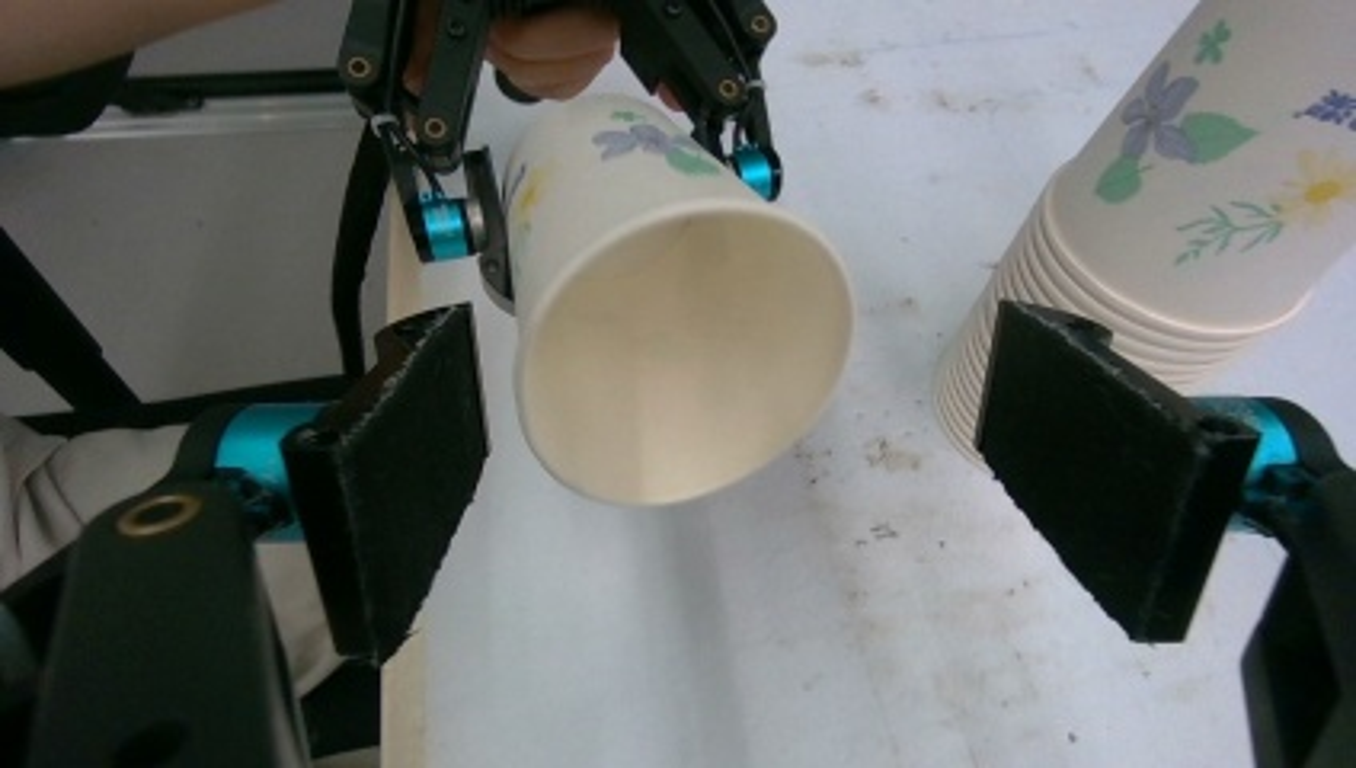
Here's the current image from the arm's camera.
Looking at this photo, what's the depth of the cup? 175 millimetres
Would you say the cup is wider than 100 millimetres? no
